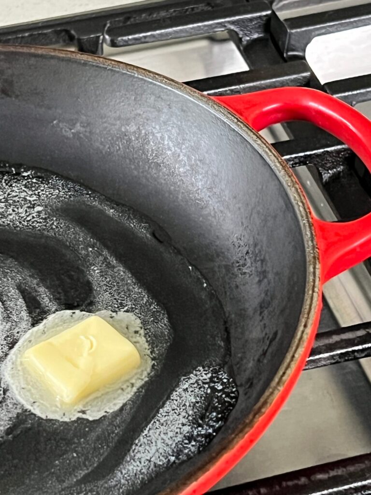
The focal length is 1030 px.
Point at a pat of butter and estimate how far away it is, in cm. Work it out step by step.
Position in the image: (81, 359)
Opposite edges: (30, 371), (135, 347)
Size in pixels = √((135 - 30)² + (371 - 347)²) = 108 px
Actual size ≈ 3.5 cm
Distance = focal length × actual size / size in pixels = 1030 × 3.5 / 108 = 33.4 cm
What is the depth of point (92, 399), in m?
0.336
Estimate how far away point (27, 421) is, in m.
0.333
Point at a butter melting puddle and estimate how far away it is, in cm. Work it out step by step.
Position in the image: (94, 399)
Opposite edges: (8, 385), (149, 352)
Size in pixels = √((149 - 8)² + (385 - 352)²) = 145 px
Actual size ≈ 4.8 cm
Distance = focal length × actual size / size in pixels = 1030 × 4.8 / 145 = 34.1 cm
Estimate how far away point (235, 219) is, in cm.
38.1
